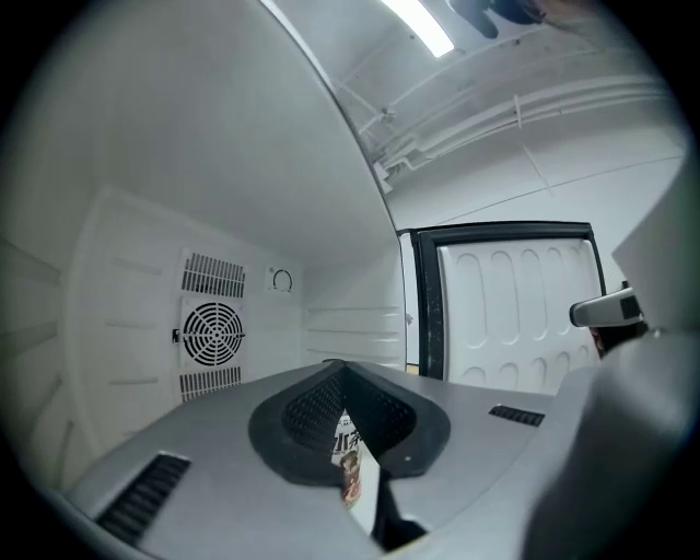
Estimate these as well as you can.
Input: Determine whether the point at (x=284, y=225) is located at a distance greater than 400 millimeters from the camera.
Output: No.
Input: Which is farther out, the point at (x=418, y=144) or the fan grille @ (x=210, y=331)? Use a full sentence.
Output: Of the two, the point at (x=418, y=144) and the fan grille @ (x=210, y=331), the farther is the point at (x=418, y=144).
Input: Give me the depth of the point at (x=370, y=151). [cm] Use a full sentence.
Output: Along the camera's viewing axis, the point at (x=370, y=151) is 197 centimeters out.
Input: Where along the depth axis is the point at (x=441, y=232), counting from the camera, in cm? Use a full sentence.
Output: The point at (x=441, y=232) appears at a camera distance of 25 centimeters.
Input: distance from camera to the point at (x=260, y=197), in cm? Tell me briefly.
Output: The point at (x=260, y=197) sits 14 centimeters from the camera.
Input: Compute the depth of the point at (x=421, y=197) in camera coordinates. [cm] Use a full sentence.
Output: Relative to the camera, the point at (x=421, y=197) sits at a depth of 212 centimeters.
